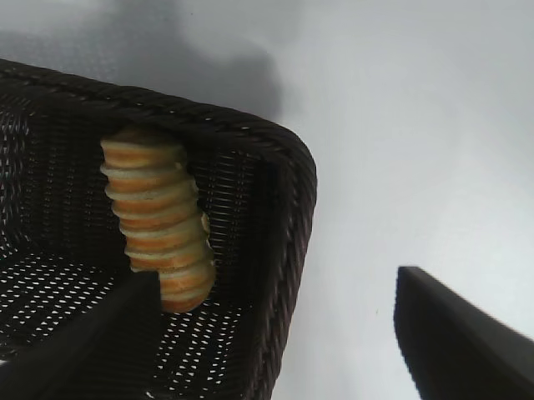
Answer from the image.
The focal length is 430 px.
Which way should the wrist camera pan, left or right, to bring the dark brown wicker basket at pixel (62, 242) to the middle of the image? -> Left
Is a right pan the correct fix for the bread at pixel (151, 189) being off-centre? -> No
